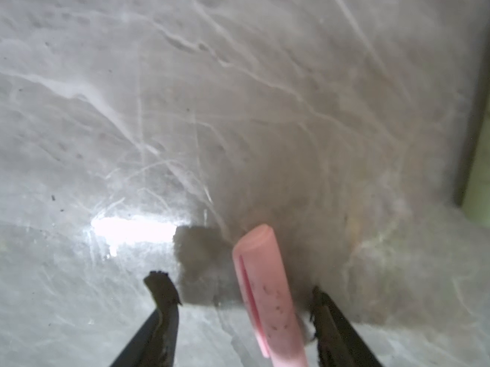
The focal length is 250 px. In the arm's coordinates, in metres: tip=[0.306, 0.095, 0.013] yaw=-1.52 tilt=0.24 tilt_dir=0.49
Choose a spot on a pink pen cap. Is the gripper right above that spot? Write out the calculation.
Pink pen cap: at (255, 253)
Where the gripper would land: (241, 306)
Gap right in the image ≈ 0.006 m
Gap up in the image ≈ 0.024 m
Image right, in the arm's axes = (cos(yaw), sin(yaw)) = (cos(-1.52), sin(-1.52)) = (0.051, -0.999)
Image up, in the arm's axes = (-sin(yaw), cos(yaw)) = (0.999, 0.051)
Move = gap right × image right + gap up × image up = 0.006 × (0.051, -0.999) + 0.024 × (0.999, 0.051) = (0.024, -0.005) m
New position = tip + move = (0.306, 0.095) + (0.024, -0.005) = (0.330, 0.090) m
Length of the move = √(0.024² + (-0.005)²) = 0.025 m
Lined up (within 0.02 m)? 0.025 ≥ 0.02, so no
